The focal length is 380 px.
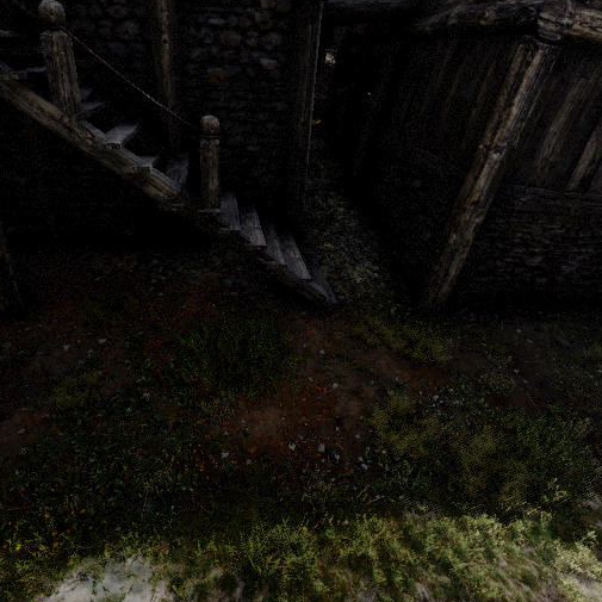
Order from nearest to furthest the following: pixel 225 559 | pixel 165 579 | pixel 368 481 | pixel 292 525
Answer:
pixel 165 579, pixel 225 559, pixel 292 525, pixel 368 481

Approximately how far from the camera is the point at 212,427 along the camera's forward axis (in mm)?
5085

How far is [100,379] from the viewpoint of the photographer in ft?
18.0

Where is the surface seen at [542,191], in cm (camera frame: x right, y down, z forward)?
(431, -195, 721)

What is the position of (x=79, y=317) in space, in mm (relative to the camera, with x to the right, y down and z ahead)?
(-3743, 291, 6170)

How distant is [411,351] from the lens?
689 centimetres

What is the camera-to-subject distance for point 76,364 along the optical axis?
5.66 meters

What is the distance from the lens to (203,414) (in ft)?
17.2

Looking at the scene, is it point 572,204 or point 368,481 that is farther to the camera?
point 572,204

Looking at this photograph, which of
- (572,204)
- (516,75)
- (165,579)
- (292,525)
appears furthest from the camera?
(572,204)

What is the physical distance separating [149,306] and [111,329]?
0.83m

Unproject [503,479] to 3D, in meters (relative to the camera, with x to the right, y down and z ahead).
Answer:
(2.56, 2.29, 4.98)

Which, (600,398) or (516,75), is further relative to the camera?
(600,398)

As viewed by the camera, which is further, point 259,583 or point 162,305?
point 162,305

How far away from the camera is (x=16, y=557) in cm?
342

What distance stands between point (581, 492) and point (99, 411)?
6354 mm

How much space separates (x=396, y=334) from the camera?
7117 millimetres

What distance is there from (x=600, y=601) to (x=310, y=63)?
8529mm

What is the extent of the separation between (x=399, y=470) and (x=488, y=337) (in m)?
3.87

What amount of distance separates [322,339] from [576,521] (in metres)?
4.15

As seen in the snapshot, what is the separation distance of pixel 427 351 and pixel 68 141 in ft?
21.7

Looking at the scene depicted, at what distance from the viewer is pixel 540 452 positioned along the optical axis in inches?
204

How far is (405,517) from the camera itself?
14.4 ft
